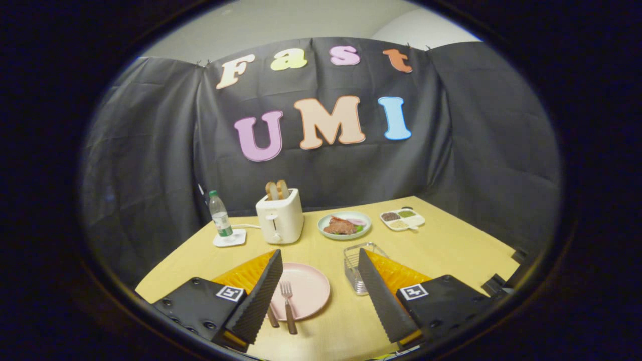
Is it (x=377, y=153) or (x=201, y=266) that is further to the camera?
(x=377, y=153)

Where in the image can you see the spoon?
[272, 318]

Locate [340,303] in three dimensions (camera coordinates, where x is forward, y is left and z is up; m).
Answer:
(0.267, -0.035, -0.289)

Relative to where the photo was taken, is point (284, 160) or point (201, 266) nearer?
point (201, 266)

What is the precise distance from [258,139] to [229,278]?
2.950ft

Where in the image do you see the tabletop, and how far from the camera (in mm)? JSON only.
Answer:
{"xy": [451, 246], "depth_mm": 368}

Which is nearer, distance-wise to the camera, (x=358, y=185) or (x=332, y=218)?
(x=332, y=218)

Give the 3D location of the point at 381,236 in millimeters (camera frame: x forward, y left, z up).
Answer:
(525, -199, -196)

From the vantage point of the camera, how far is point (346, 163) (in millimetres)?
872

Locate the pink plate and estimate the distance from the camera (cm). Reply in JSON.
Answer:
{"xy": [306, 291], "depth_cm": 30.8}

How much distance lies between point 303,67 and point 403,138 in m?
0.781

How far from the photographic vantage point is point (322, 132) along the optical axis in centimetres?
82.9

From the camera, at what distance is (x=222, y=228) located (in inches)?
20.56

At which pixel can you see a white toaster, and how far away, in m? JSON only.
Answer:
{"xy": [280, 216], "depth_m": 0.503}

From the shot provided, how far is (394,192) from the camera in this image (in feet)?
2.882

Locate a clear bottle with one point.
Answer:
[219,214]

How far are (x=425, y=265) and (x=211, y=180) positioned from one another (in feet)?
3.786

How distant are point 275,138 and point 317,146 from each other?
24.2cm

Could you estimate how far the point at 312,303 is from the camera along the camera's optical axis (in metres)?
0.268

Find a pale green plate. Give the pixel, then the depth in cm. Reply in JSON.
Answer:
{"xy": [344, 224], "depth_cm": 56.8}

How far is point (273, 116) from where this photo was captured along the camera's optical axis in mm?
806

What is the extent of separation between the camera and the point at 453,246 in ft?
1.192

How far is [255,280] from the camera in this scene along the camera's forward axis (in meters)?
0.084
